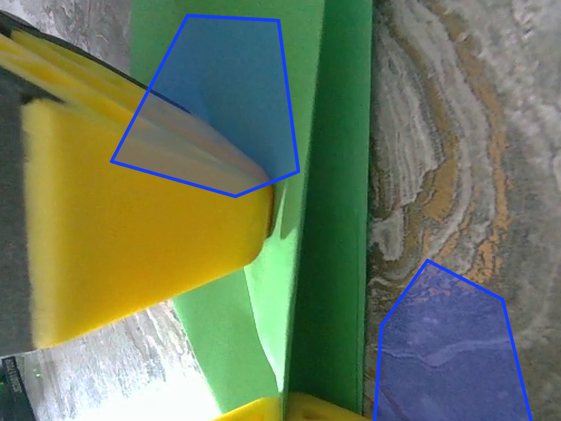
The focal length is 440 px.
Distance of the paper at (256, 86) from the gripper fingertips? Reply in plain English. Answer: Distance is 7 cm.
